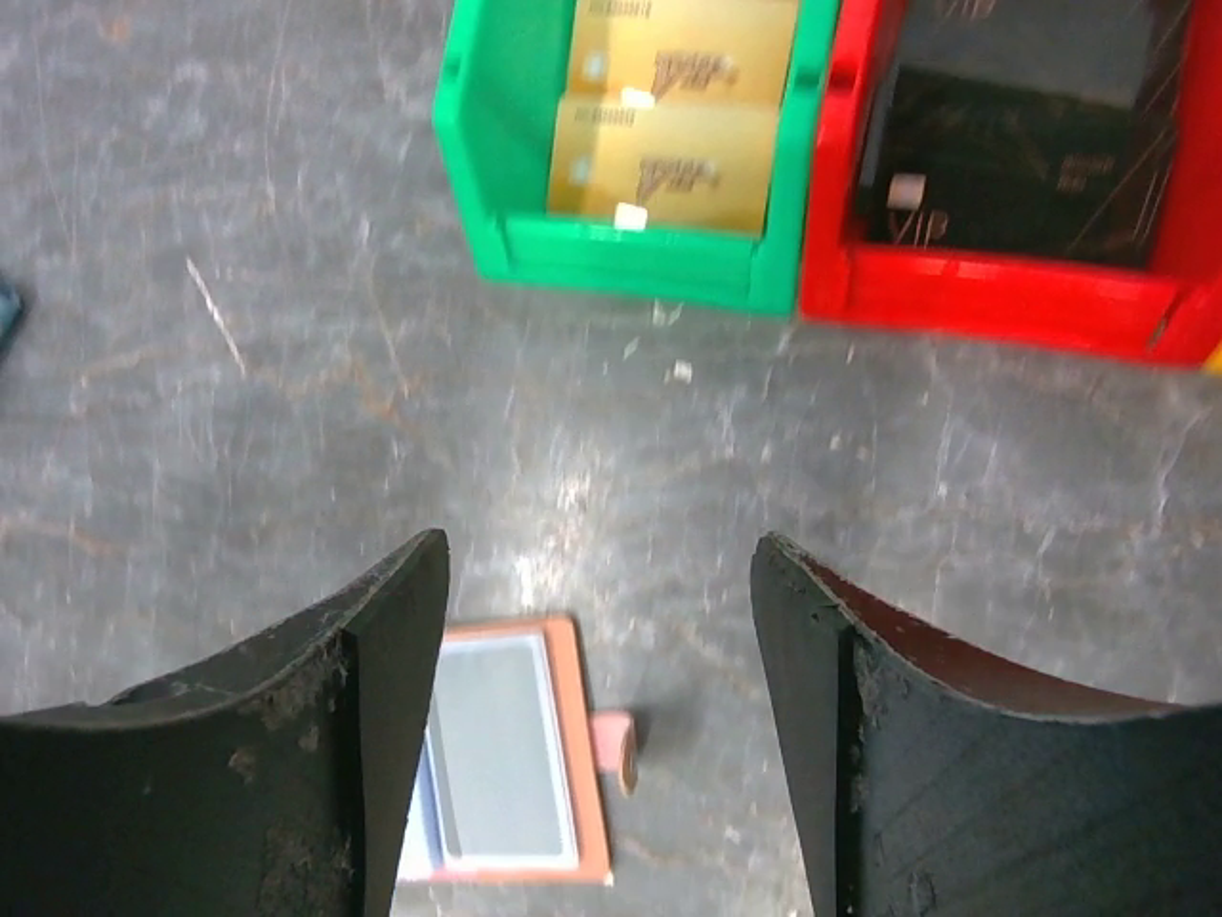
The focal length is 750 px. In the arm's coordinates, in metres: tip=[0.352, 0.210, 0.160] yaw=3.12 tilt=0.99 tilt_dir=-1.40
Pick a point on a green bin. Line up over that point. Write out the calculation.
Green bin: at (506, 46)
Spot straight below the gripper: (705, 533)
Offset right in the picture: about -0.057 m
Offset up in the picture: about 0.170 m
Picture right, in the arm's axes = (cos(yaw), sin(yaw)) = (cos(3.12), sin(3.12)) = (-1.000, 0.022)
Picture up, in the arm's axes = (-sin(yaw), cos(yaw)) = (-0.022, -1.000)
Move = offset right * picture right + offset up * picture up = -0.057 * (-1.000, 0.022) + 0.170 * (-0.022, -1.000) = (0.053, -0.171) m
Goal = tip + move = (0.352, 0.210) + (0.053, -0.171) = (0.405, 0.039) m
Distance to move = sqrt(0.053^2 + (-0.171)^2) = 0.179 m
Already lined up (within 0.02 m)? 0.179 >= 0.02, so no
